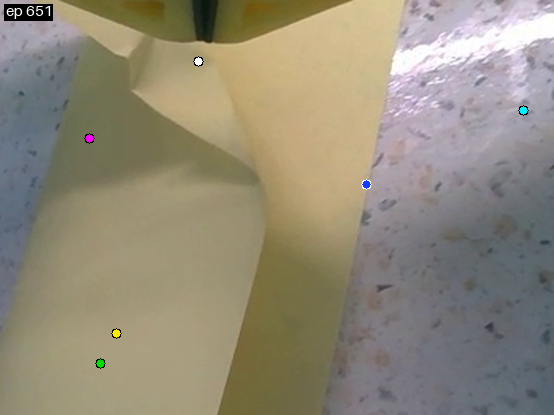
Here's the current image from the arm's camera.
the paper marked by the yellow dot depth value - 150mm
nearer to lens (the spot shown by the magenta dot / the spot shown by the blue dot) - the spot shown by the blue dot
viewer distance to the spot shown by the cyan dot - 122mm
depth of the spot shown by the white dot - 162mm
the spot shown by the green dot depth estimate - 149mm
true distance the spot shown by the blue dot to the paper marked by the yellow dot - 71mm
